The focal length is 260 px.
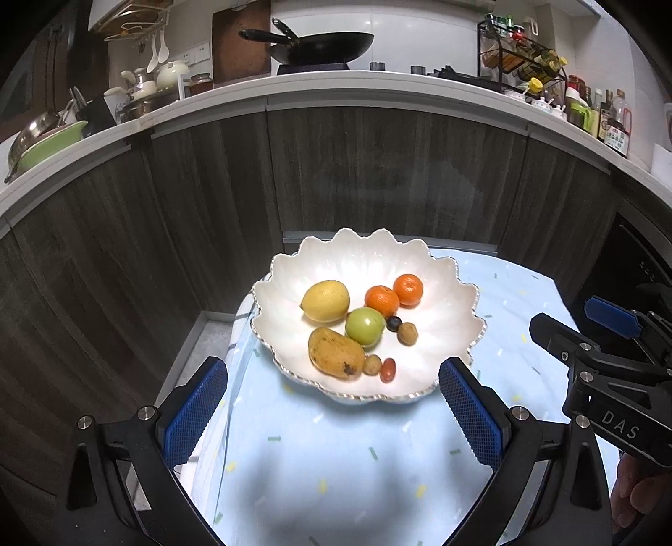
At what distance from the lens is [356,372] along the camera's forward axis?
0.862ft

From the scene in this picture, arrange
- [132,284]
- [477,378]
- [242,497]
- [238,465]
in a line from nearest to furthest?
[242,497]
[238,465]
[477,378]
[132,284]

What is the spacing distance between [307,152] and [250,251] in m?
0.326

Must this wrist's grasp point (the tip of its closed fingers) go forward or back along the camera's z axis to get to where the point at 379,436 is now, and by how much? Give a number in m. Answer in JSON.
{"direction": "forward", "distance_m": 0.103}

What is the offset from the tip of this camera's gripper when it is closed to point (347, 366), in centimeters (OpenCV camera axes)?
(1.6, 4.9, 12.9)

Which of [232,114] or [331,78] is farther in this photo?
[232,114]

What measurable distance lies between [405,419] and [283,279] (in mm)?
237

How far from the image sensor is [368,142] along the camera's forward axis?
1.553 feet

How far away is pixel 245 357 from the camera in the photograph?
0.984ft

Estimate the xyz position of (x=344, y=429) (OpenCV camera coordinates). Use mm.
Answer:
(11, 150, 240)

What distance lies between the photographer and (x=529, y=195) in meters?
0.474

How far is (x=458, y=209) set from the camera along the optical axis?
543mm

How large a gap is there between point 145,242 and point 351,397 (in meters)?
0.696

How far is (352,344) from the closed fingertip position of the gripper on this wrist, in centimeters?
15.0

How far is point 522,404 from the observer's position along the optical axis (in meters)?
0.233

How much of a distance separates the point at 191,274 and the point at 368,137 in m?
0.695

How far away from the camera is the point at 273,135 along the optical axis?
48.0cm

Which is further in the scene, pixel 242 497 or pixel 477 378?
pixel 477 378

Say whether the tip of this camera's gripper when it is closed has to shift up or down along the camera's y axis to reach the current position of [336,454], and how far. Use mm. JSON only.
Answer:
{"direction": "down", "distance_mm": 134}

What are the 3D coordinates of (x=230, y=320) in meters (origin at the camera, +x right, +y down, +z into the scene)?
(-0.395, 0.133, 0.936)

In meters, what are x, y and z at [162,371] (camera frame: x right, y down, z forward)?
(-0.545, 0.272, 0.664)

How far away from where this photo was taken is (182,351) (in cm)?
77.9

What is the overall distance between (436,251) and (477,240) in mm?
215

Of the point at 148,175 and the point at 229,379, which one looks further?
the point at 148,175

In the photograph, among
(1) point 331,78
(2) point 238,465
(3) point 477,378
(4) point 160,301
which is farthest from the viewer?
(4) point 160,301

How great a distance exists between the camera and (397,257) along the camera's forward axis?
0.397 m

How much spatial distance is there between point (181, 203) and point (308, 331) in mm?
560
